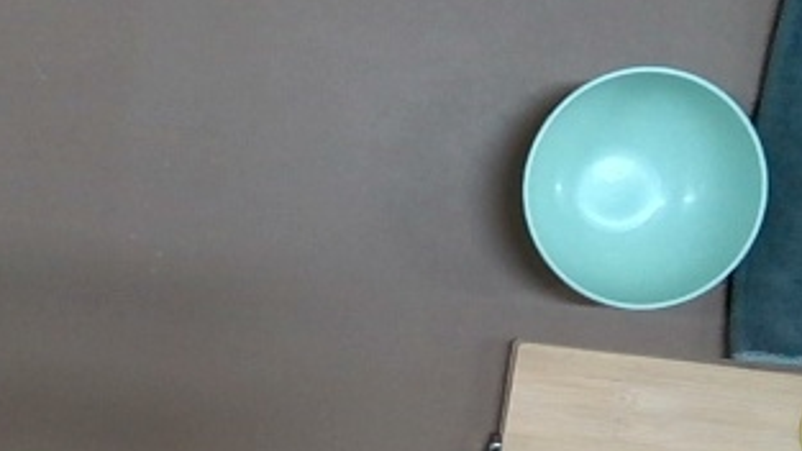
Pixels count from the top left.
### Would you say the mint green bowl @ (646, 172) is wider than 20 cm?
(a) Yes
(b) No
b

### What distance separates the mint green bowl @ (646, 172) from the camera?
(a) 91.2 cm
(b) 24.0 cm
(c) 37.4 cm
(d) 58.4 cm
d

